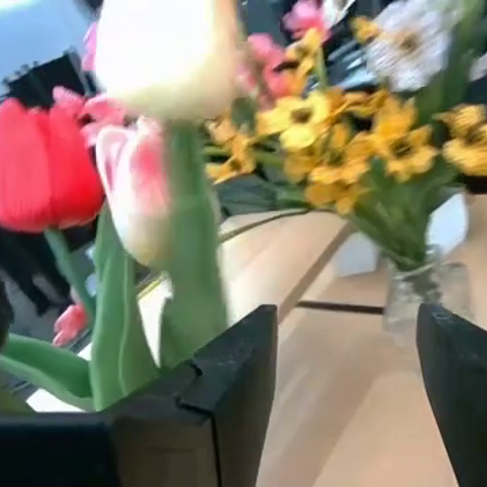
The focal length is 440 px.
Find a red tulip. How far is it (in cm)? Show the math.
Position in the image: (38, 165)
Endpoints: (43, 108), (43, 229)
Apparent size = 229 - 108 = 121 px
Physical size: about 4.0 cm
Depth = focal length * physical size / apparent size = 440 * 4.0 / 121 = 14.5 cm
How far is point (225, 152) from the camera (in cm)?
25.1
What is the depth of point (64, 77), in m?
3.77
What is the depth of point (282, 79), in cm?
26.8
